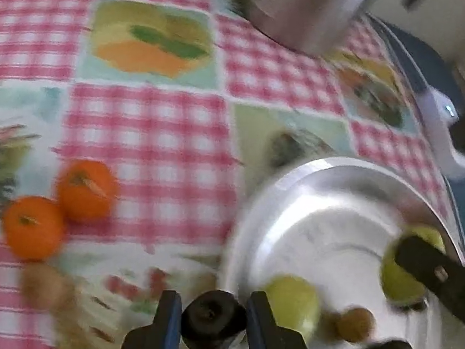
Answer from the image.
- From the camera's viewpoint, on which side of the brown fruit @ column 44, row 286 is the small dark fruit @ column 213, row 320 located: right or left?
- Right
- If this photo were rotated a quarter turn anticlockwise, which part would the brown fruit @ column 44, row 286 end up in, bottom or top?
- Bottom
